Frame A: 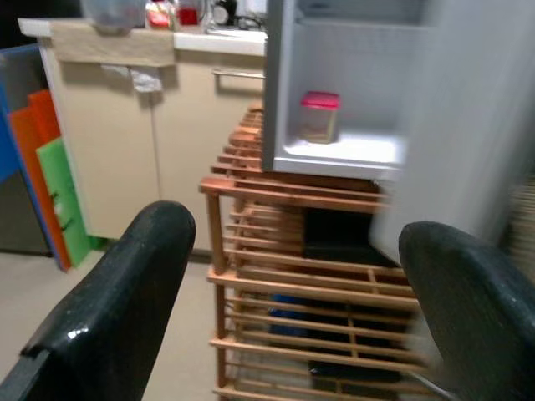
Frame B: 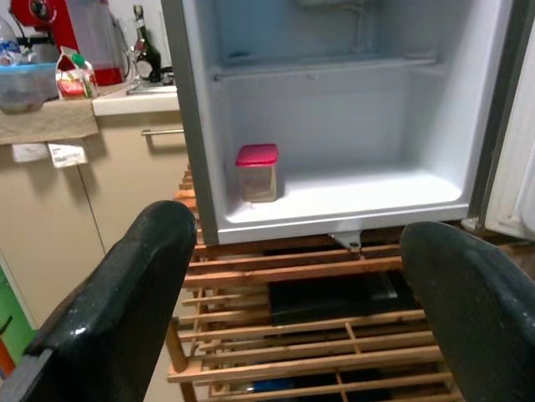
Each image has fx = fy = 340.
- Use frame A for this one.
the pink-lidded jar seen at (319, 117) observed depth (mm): 562
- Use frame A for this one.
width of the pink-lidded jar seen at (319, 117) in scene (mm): 60
